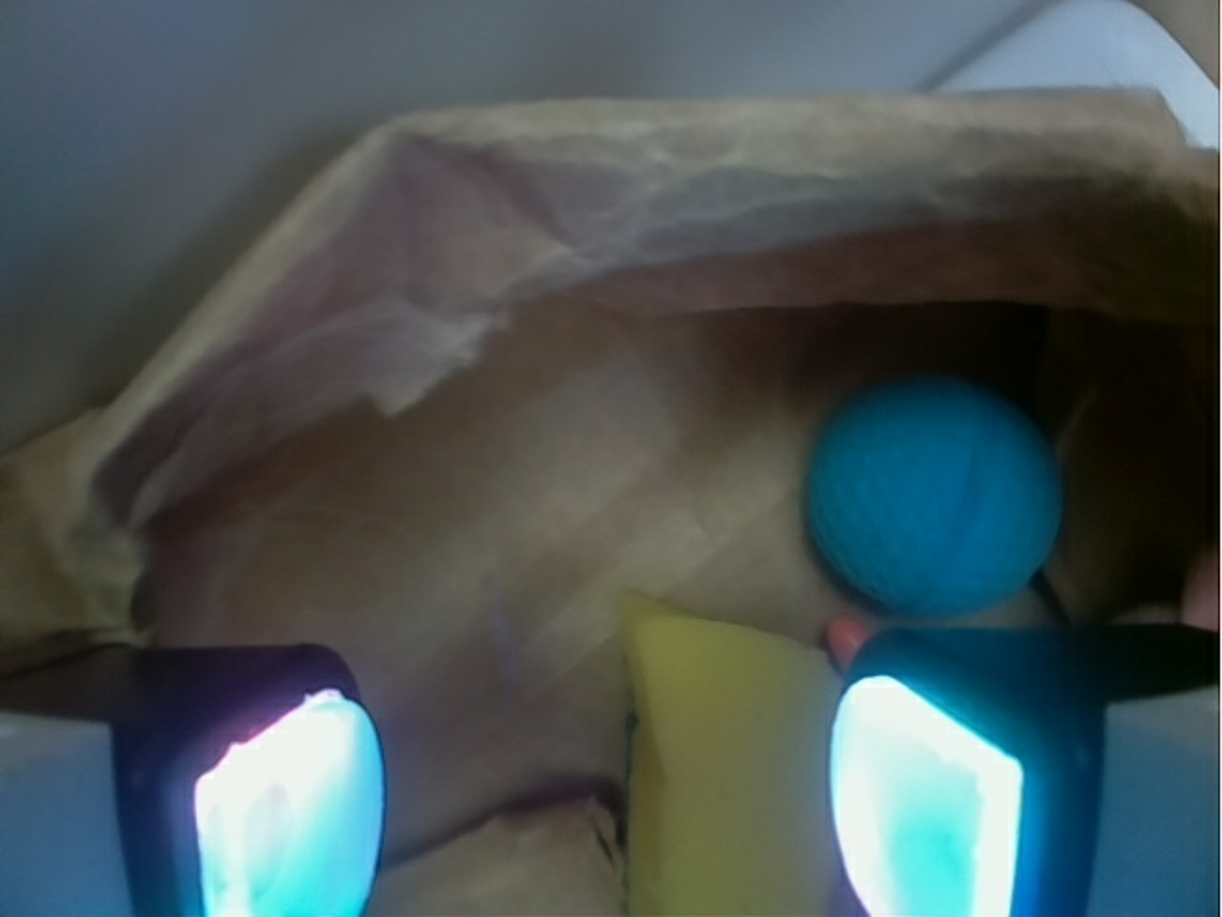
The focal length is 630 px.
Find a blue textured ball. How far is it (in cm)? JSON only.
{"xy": [936, 482], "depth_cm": 8.9}
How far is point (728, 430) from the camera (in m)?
0.122
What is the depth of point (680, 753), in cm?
9.5
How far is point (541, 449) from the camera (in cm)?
11.8
